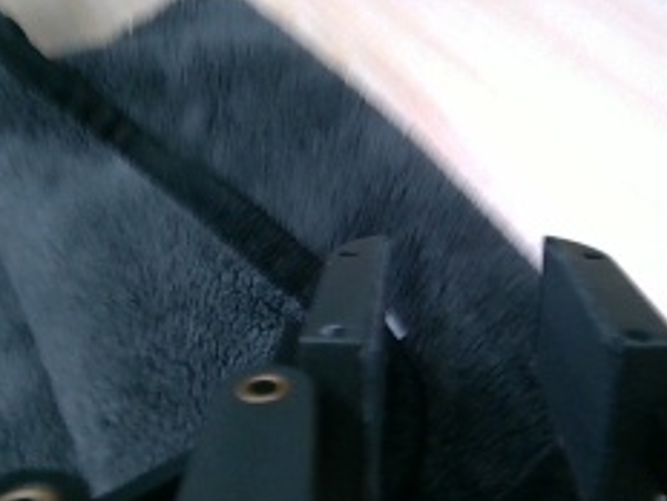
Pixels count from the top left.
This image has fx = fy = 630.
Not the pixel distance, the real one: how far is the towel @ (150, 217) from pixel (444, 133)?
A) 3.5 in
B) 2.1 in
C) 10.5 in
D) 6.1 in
A) 3.5 in
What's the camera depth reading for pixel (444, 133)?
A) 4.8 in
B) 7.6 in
B) 7.6 in
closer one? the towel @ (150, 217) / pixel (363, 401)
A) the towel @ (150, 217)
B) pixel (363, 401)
B) pixel (363, 401)
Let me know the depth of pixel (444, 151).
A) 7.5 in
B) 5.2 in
A) 7.5 in
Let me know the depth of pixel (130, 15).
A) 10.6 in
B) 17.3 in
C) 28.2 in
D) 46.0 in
A) 10.6 in
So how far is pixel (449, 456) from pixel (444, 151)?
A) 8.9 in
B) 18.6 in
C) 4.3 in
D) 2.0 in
C) 4.3 in
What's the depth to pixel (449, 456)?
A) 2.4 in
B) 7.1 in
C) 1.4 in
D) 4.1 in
D) 4.1 in
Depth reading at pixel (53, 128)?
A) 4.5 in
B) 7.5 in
B) 7.5 in
